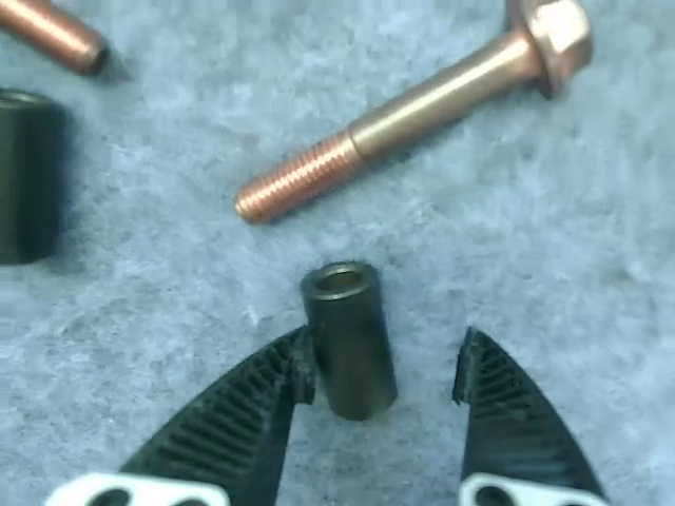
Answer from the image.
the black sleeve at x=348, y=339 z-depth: 10.5 cm.
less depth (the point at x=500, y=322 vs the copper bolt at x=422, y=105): The copper bolt at x=422, y=105.
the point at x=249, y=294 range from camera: 11.8 cm.
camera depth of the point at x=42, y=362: 12.7 cm.
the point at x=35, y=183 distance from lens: 9.8 cm.
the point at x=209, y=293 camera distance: 11.8 cm.
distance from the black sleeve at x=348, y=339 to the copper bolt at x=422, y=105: 5.1 cm.
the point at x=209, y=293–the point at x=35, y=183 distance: 4.3 cm.
